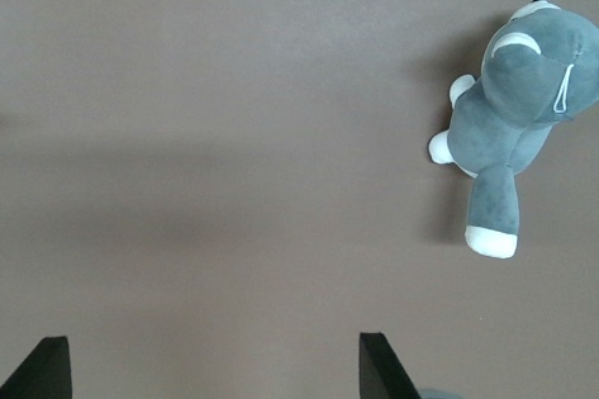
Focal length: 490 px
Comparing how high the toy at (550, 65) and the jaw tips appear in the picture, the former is higher.
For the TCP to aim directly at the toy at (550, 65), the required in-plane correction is 291mm right and 116mm up.
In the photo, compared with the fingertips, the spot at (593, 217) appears higher.
